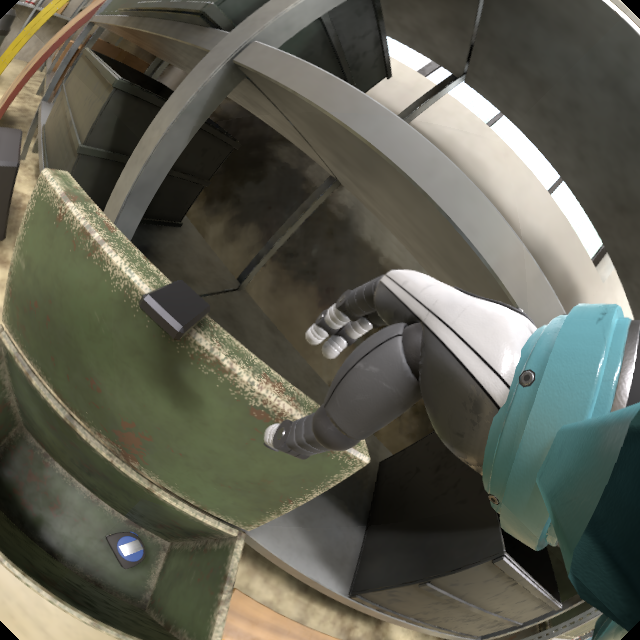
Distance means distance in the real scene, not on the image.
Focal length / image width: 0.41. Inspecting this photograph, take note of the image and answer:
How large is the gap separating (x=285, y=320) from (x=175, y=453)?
2.222 feet

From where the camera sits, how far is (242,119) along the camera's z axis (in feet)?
2.524

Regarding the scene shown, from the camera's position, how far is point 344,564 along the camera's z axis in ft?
1.028

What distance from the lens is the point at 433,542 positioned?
274mm

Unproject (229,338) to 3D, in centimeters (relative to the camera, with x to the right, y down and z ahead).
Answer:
(-7.3, 1.5, 20.5)

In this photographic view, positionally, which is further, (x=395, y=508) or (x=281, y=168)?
(x=281, y=168)

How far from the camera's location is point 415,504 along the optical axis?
0.383 meters

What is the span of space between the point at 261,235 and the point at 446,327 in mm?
850

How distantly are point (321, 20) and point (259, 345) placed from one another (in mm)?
652

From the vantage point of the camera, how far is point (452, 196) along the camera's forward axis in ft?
0.445

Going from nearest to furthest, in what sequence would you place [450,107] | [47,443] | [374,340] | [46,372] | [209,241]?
1. [374,340]
2. [46,372]
3. [47,443]
4. [450,107]
5. [209,241]

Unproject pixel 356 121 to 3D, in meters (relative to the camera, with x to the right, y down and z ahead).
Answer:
(0.024, -0.133, 0.141)

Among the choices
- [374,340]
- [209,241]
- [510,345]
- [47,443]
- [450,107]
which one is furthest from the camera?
[209,241]

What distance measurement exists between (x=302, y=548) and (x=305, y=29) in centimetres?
77.5

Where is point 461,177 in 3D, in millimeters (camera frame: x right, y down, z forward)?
(88, -88, 131)

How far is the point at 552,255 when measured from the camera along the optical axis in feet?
1.877

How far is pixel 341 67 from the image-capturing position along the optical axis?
32.4cm

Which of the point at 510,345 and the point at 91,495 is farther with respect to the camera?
the point at 91,495

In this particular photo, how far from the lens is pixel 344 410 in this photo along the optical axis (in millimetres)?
90

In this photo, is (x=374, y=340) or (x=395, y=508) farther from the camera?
(x=395, y=508)

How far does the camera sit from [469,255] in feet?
0.513

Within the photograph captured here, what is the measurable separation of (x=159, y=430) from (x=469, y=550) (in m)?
0.404

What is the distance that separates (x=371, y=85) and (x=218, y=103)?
436 mm
